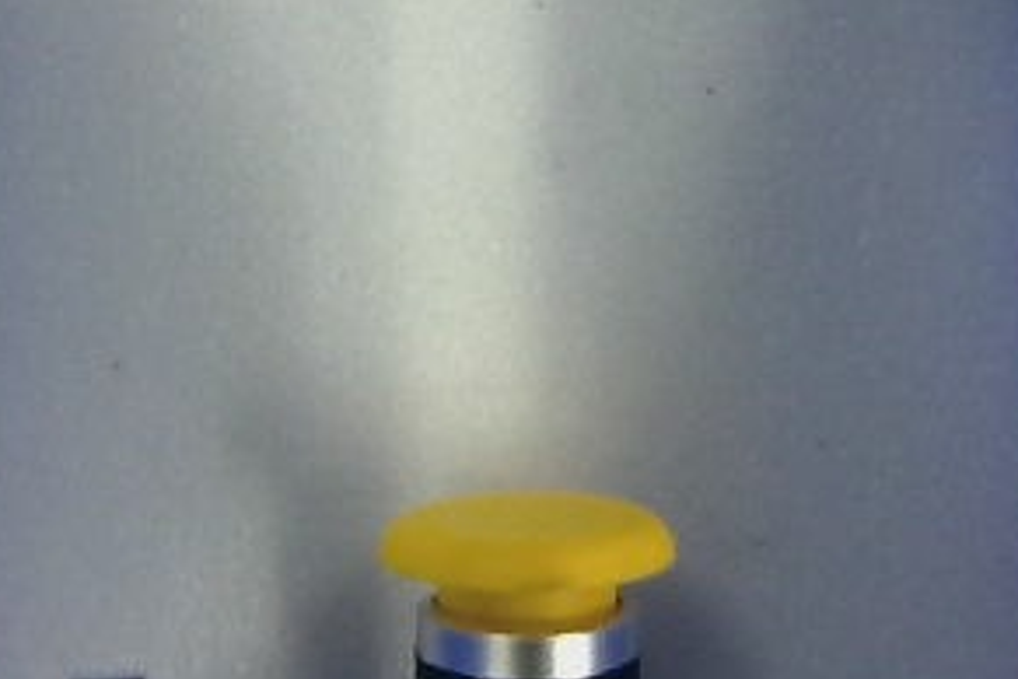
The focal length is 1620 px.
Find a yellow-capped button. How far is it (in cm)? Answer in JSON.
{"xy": [505, 561], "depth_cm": 20.7}
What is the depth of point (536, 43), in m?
0.243
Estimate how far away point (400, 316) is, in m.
0.237
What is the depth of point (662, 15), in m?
0.245
